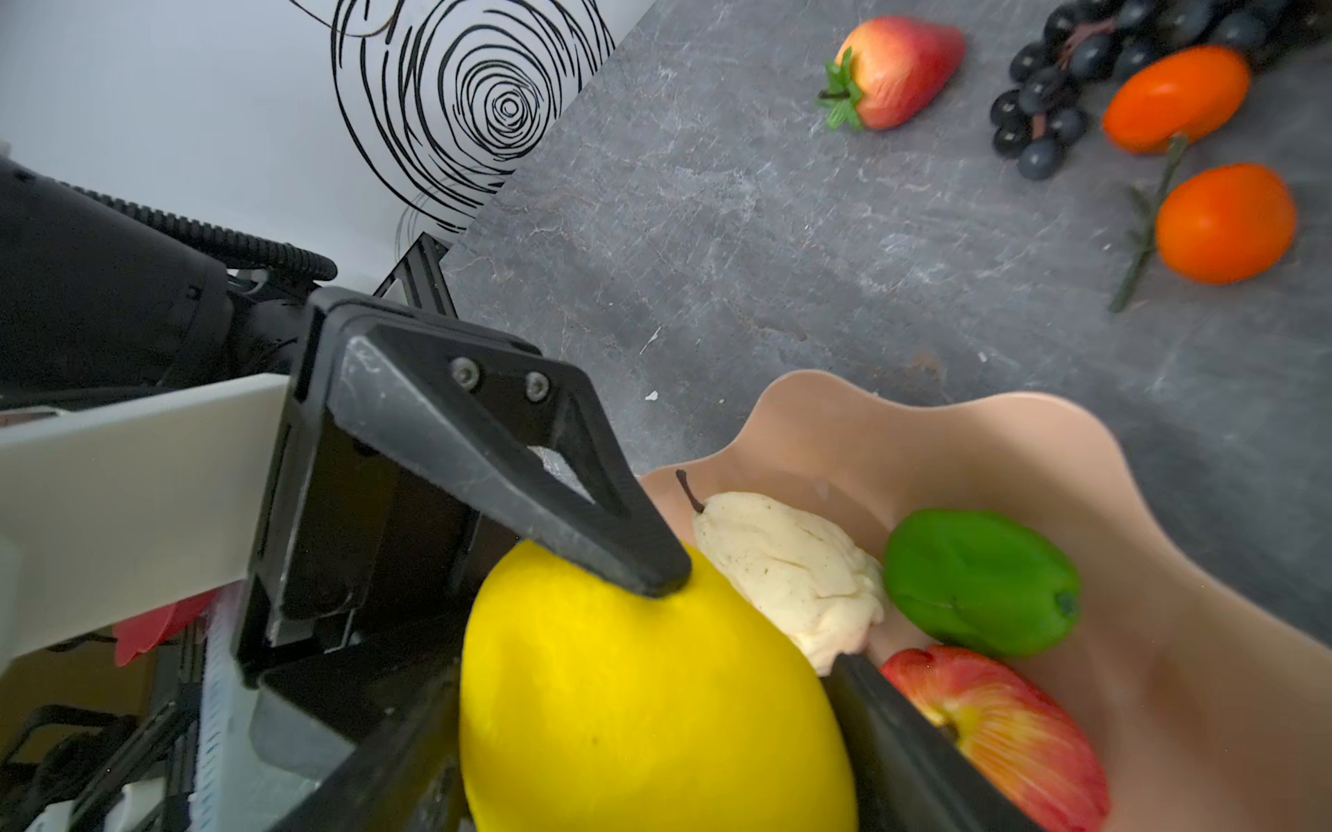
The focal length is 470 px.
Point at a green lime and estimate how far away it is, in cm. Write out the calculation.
Position in the image: (980, 579)
Edges: (963, 646), (1003, 515)
Apparent size = √((1003 − 963)² + (646 − 515)²) = 137 px
Real size ≈ 4.6 cm
Depth = focal length × real size ÷ apparent size = 470 × 4.6 ÷ 137 = 15.8 cm
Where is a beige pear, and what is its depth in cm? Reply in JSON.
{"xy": [786, 569], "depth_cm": 18.7}
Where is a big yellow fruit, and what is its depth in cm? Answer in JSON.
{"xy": [649, 706], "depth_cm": 6.9}
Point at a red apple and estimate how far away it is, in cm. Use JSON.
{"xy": [1001, 726], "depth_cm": 14.2}
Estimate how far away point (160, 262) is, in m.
0.136
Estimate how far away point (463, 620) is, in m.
0.146
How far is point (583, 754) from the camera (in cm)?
6.6
